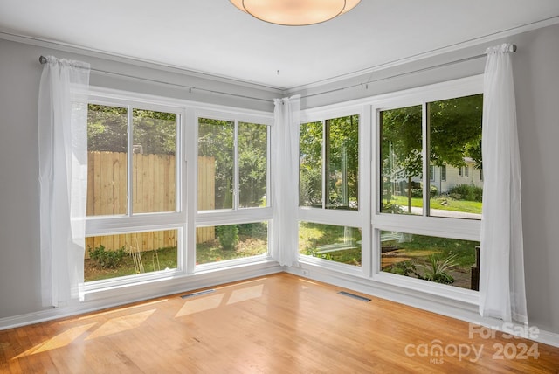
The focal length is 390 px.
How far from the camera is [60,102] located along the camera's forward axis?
3.48 meters

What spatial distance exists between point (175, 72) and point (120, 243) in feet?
6.53

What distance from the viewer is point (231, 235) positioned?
505 centimetres

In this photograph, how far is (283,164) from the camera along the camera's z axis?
5.25 meters

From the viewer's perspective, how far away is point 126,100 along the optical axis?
4.07 m

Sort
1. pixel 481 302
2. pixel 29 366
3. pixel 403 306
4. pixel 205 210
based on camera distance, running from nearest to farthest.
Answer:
pixel 29 366 → pixel 481 302 → pixel 403 306 → pixel 205 210

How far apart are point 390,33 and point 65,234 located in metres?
3.38

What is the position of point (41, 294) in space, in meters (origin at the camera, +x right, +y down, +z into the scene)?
(-2.16, 0.97, 3.51)

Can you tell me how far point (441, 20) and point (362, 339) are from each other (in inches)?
103

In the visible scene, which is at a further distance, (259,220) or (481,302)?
(259,220)

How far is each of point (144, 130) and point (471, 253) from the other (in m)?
3.58

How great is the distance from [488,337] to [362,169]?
209 centimetres

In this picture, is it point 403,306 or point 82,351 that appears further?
point 403,306

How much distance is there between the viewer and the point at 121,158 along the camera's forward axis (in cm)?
410

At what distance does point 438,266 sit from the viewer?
392cm

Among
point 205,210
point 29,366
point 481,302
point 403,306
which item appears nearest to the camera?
point 29,366

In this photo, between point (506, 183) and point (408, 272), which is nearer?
point (506, 183)

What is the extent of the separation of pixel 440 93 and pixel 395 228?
57.6 inches

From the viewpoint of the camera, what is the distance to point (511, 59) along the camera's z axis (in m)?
3.26

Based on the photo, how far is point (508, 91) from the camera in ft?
10.4

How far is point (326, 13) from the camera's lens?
90.4 inches

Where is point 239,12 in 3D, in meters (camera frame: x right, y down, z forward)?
(-0.30, -1.30, 2.89)

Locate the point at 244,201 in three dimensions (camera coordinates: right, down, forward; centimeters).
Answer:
(-47, 19, 514)
